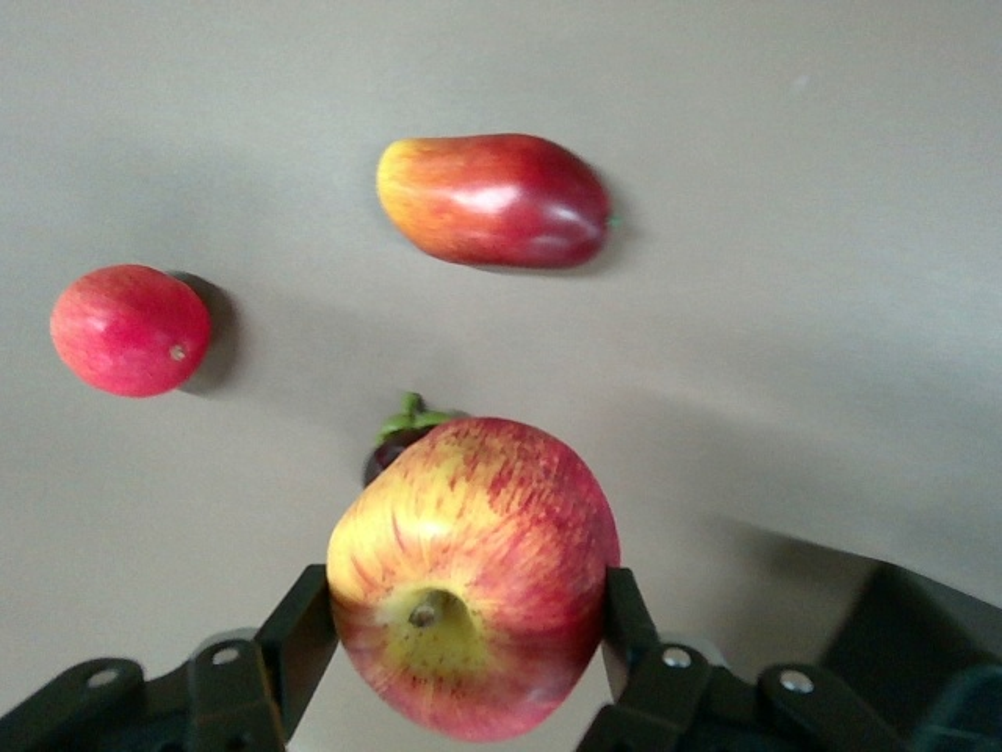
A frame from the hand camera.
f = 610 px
Prompt: Would moving the plain pink-red round fruit @ column 130, row 328 a bit to the left, as the camera sees it, bring it sideways closer to the apple @ column 472, row 556?
Response: no

Prompt: Which would a vertical shutter slit moving right-to-left across the frame expose first, the plain pink-red round fruit @ column 130, row 328 or the apple @ column 472, row 556?
Response: the apple

Prompt: If the two objects were actually the same size, which would look bigger in the image, the apple @ column 472, row 556 or the plain pink-red round fruit @ column 130, row 328?
Response: the apple

Prompt: Would it be a mistake to say the plain pink-red round fruit @ column 130, row 328 is farther from the camera than the apple @ column 472, row 556?
Response: no

